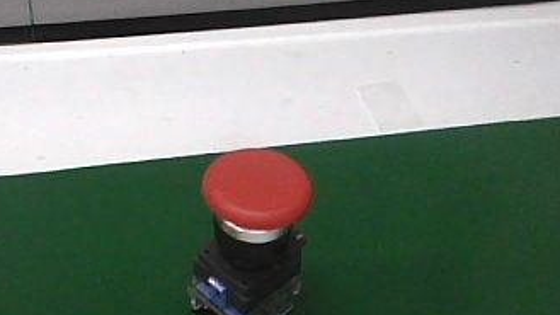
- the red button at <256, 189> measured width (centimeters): 3.8
